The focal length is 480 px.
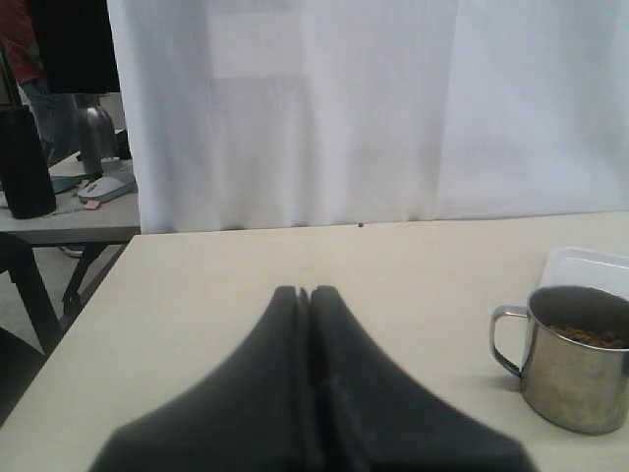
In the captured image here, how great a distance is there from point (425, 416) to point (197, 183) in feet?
2.02

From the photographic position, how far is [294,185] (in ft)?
2.16

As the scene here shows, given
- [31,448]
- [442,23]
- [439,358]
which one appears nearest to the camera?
[31,448]

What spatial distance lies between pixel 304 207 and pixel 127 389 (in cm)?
34.1

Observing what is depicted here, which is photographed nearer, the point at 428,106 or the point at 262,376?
the point at 262,376

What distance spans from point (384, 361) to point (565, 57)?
2.088 feet

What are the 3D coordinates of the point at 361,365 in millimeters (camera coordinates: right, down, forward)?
(8, 25, 80)

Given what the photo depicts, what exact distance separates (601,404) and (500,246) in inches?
11.59

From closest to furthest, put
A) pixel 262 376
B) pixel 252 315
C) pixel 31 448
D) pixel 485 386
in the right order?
1. pixel 262 376
2. pixel 31 448
3. pixel 485 386
4. pixel 252 315

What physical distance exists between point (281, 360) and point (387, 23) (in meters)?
0.56

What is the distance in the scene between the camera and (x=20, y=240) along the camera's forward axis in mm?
725

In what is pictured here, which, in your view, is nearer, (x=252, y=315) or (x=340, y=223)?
(x=252, y=315)

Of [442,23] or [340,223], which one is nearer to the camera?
[442,23]

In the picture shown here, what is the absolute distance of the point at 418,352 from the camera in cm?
43.4

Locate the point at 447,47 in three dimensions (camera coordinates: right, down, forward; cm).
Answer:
(16.3, -20.1, 58.9)

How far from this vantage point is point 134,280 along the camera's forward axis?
566 millimetres

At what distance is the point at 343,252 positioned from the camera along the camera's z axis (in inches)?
24.11

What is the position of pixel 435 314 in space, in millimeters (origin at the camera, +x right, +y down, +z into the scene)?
(123, 100, 485)

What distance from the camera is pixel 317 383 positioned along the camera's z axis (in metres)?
0.09

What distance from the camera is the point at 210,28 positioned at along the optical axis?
0.57 m

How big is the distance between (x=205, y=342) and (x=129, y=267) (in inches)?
7.61

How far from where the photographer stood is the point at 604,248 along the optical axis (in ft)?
1.97

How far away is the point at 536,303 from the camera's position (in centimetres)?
36.8
